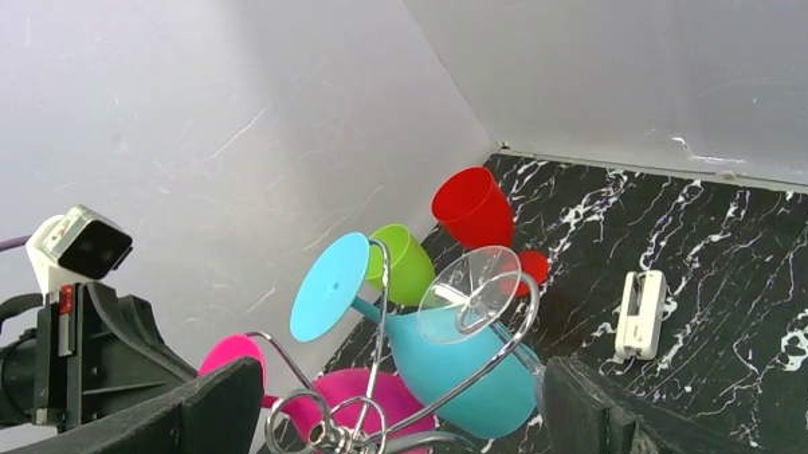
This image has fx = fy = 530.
Query: How far into the scene is the rack hub near (329, 443), counting from the camera, in mm?
Result: 258 millimetres
Query: distance left right from fingers to the rack hub near (329, 443), in mm?
Result: 41 millimetres left
